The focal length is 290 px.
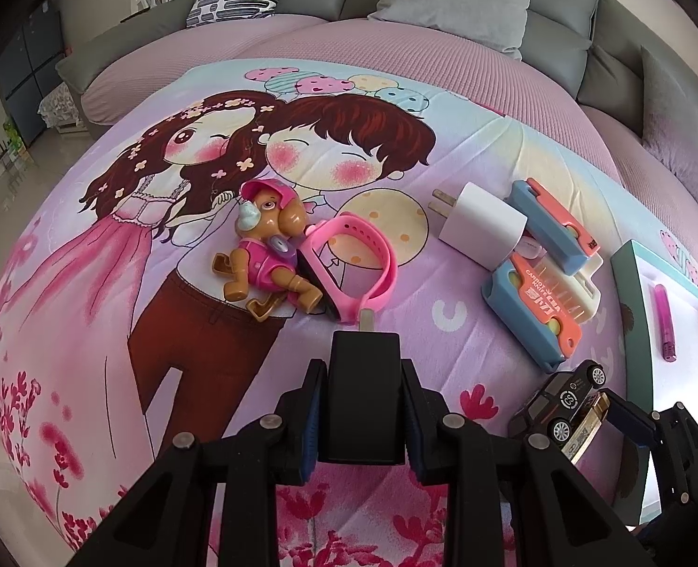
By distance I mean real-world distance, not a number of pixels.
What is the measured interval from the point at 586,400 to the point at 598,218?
20.4 centimetres

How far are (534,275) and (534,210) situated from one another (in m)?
0.039

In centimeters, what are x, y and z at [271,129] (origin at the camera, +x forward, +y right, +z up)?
(21.1, -6.5, 12.9)

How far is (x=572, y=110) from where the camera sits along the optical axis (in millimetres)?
382

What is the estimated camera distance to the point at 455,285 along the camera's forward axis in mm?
162

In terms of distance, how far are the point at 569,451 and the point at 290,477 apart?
0.418ft

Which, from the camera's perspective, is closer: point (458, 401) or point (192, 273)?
point (458, 401)

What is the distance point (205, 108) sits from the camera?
0.229 meters

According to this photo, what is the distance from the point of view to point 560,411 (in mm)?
101

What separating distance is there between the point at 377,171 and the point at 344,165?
24 mm

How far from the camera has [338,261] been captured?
166mm

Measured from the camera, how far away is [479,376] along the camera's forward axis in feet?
0.444

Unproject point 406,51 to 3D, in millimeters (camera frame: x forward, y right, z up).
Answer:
(372, 95, 403)

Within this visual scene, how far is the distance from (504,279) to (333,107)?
0.690 feet

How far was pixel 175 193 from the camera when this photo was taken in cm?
18.2

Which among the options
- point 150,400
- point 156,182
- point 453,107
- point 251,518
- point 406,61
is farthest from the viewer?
point 406,61

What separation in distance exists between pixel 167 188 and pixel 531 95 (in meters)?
0.546

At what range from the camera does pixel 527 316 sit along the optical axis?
0.136m

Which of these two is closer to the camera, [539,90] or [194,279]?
[194,279]

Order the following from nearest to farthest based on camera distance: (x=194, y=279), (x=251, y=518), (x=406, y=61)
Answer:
1. (x=251, y=518)
2. (x=194, y=279)
3. (x=406, y=61)

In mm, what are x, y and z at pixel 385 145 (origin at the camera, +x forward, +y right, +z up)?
(209, 28, 109)

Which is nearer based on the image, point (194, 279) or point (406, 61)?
point (194, 279)

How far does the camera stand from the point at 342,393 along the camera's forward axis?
9.7 centimetres
